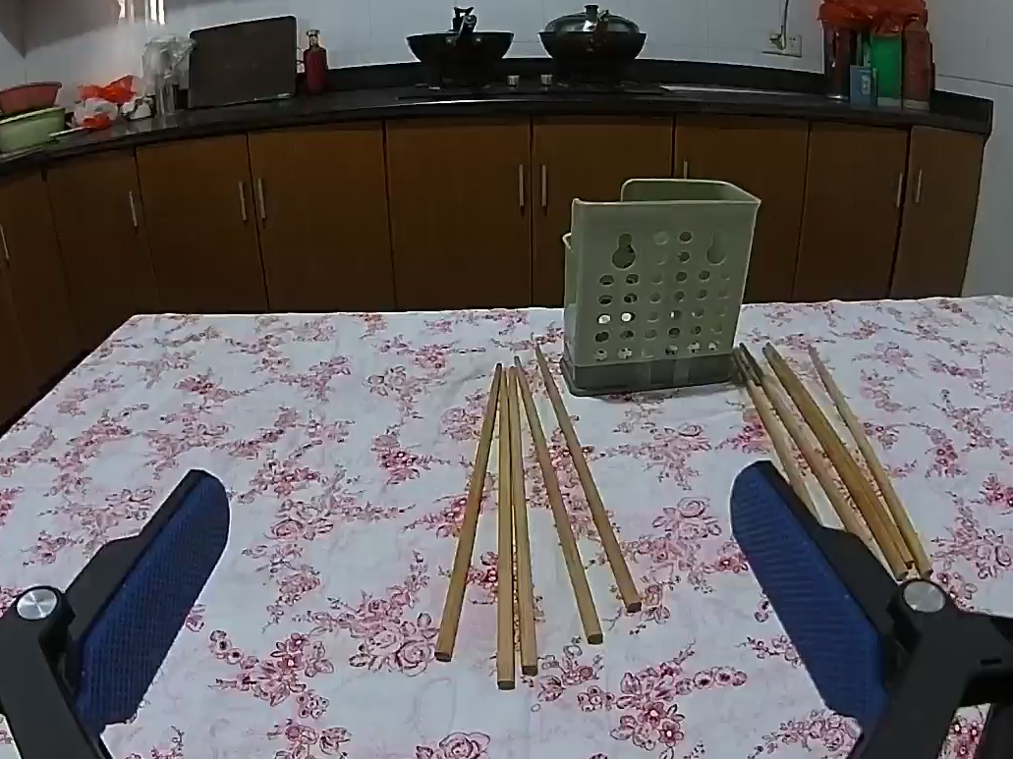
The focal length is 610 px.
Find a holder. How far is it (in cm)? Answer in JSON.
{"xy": [655, 288], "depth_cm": 39.8}
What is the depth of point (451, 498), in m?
0.327
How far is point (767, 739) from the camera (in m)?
0.170
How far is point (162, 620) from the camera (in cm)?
8.0
